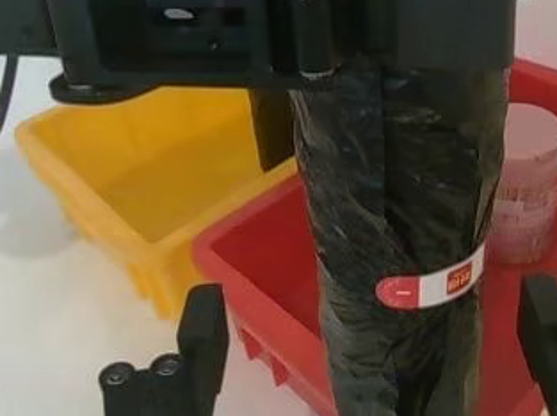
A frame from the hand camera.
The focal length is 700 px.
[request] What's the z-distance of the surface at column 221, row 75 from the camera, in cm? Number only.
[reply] 13.0
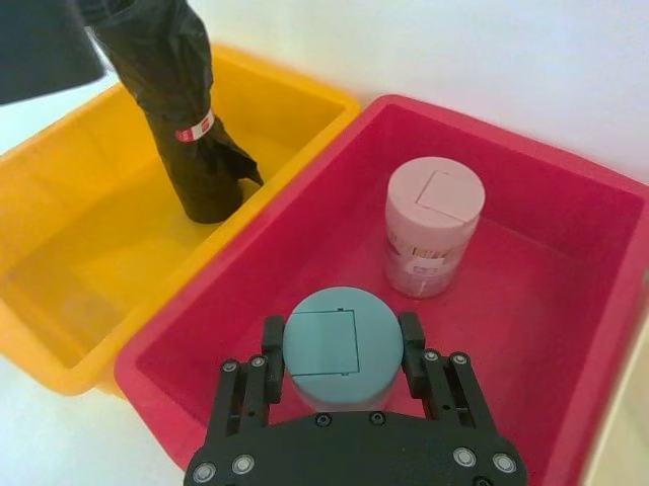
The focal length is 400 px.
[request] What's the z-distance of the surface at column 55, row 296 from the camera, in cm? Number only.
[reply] 27.7
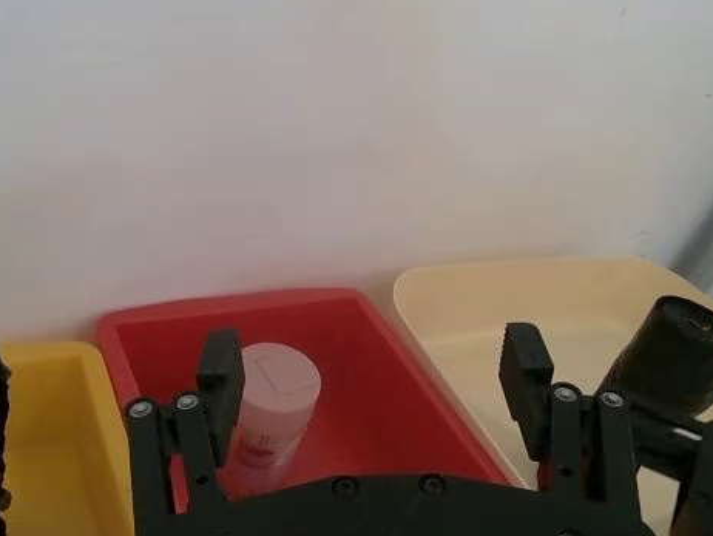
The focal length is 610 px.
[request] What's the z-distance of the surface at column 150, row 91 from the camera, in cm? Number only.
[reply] 27.9
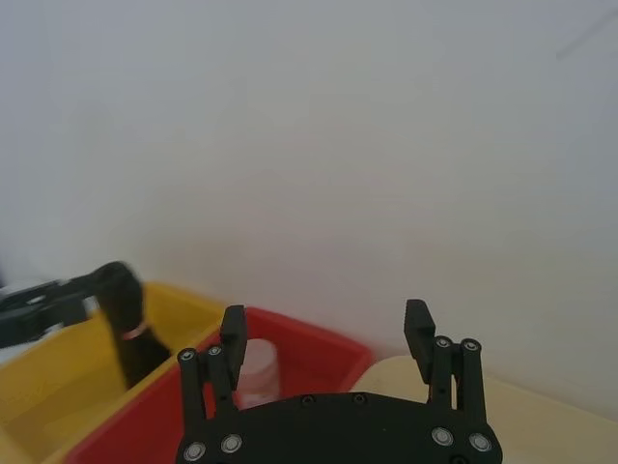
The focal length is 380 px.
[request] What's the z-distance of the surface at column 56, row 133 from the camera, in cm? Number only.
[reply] 53.7
